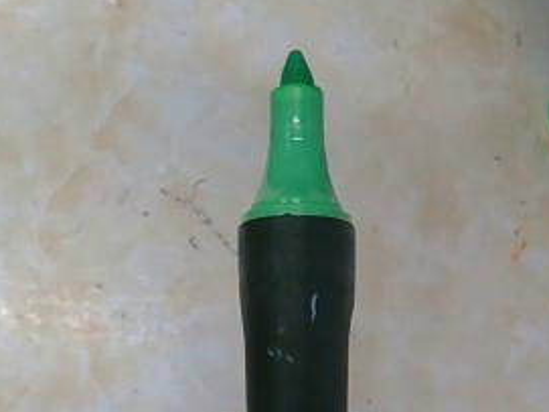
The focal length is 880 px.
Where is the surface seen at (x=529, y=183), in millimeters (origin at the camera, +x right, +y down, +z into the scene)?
(83, -7, 281)

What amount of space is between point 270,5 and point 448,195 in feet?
0.267

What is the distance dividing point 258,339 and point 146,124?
0.160 metres

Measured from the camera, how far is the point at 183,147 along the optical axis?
26.7 centimetres

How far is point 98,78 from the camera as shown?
269mm

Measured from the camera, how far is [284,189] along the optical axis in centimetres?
11.9

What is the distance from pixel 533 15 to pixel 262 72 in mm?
95

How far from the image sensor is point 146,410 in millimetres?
245

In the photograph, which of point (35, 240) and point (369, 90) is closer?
point (35, 240)

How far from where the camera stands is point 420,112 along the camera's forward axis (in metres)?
0.282

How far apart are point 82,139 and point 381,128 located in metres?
0.091

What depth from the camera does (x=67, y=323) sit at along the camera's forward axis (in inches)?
9.77

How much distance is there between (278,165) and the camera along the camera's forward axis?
12.2 cm

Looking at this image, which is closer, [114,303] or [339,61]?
[114,303]

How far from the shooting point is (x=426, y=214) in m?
0.273

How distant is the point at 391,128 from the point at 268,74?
4.2 cm

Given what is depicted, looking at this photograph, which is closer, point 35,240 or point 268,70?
point 35,240

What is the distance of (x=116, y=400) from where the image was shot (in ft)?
0.801

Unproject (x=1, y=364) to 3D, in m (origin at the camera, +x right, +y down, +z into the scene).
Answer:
(-0.075, 0.044, 0.242)

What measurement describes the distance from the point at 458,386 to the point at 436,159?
0.235 feet

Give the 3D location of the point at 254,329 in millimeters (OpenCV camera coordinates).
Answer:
(-3, 17, 118)
